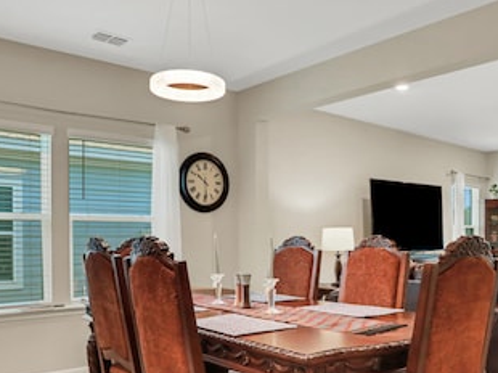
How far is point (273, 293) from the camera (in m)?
2.715
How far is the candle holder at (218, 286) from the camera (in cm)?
317.2
